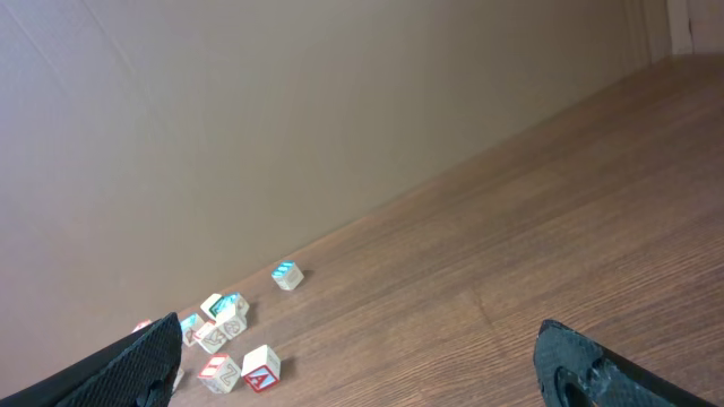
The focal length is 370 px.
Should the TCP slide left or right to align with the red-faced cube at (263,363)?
left
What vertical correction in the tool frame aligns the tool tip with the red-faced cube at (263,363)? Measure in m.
down 0.237 m
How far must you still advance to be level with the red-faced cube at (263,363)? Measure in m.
0.202 m
